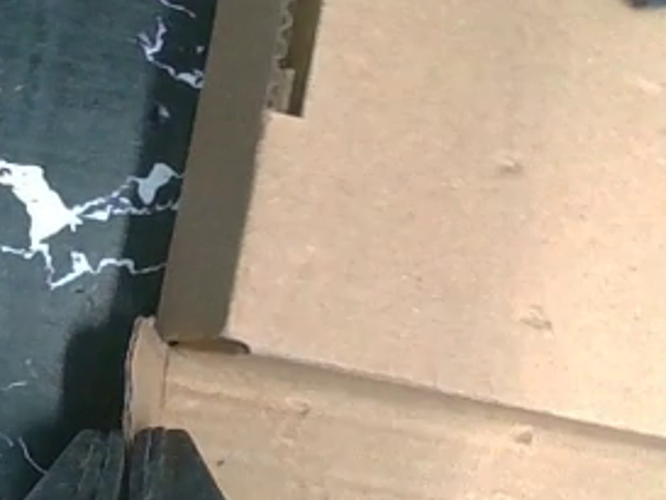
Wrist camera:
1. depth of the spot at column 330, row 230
Its depth is about 5.1in.
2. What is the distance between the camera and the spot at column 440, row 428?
Looks like 6.6in.
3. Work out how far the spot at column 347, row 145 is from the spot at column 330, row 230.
About 0.5in apart.
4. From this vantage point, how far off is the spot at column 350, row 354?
5.1in.
